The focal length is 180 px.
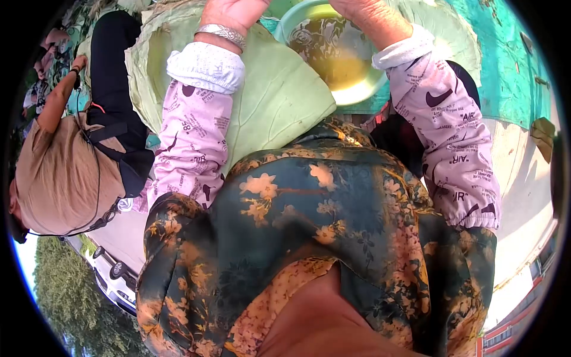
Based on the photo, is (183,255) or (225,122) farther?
(225,122)

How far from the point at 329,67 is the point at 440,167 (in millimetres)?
496

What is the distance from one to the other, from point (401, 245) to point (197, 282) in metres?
0.188

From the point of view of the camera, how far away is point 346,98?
48.5 centimetres

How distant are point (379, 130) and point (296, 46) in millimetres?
387

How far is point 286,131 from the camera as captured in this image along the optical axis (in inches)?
10.90

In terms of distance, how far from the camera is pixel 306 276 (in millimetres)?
118

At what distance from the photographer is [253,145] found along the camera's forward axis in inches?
11.74

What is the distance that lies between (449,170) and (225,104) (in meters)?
0.280

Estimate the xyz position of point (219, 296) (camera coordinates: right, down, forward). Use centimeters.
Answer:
(-5.4, 9.6, 11.6)

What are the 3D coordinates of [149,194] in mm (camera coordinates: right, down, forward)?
(-181, 22, 192)

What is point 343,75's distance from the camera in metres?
0.500

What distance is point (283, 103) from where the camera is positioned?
0.878 ft

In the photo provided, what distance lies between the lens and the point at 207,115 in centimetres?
18.7

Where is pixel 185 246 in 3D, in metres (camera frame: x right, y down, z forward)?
(-0.091, 0.062, 0.137)

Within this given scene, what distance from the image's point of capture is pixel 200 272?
143mm

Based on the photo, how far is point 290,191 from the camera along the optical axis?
188 millimetres

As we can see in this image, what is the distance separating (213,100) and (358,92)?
440mm

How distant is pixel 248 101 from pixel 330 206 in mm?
186
